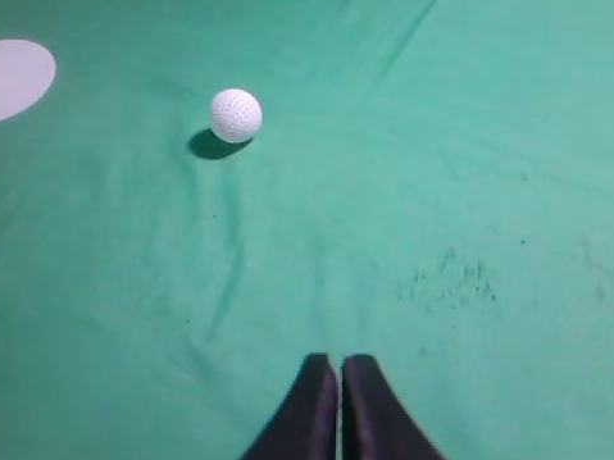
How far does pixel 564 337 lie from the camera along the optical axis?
32.7 cm

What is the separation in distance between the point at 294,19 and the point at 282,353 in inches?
14.26

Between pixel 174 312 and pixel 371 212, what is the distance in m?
0.140

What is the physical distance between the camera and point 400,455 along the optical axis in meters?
0.081

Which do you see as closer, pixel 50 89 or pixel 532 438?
pixel 532 438

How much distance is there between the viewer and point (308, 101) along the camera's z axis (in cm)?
50.8

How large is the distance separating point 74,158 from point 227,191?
15.3 cm

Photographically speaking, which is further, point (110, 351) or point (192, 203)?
point (192, 203)

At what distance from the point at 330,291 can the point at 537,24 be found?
0.985ft

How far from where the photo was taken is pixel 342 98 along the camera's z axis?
0.502m

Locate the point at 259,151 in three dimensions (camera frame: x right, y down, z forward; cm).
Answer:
(-3.6, -6.0, 48.1)

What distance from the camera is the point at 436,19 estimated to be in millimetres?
546

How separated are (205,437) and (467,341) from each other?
14.7 centimetres

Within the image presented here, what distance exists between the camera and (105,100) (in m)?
0.575

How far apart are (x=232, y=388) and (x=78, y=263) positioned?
0.162m

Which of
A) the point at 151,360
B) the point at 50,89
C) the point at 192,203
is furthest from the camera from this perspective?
the point at 50,89

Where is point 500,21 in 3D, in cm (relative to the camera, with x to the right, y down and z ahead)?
(16.4, -17.7, 52.3)

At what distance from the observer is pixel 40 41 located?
2.230 ft

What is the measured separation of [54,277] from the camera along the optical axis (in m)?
0.441

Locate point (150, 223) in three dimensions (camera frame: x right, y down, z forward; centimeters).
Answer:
(-11.1, -0.5, 45.4)

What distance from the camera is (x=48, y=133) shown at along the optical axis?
560 millimetres

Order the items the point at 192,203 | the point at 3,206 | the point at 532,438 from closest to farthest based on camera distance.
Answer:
the point at 532,438 → the point at 192,203 → the point at 3,206
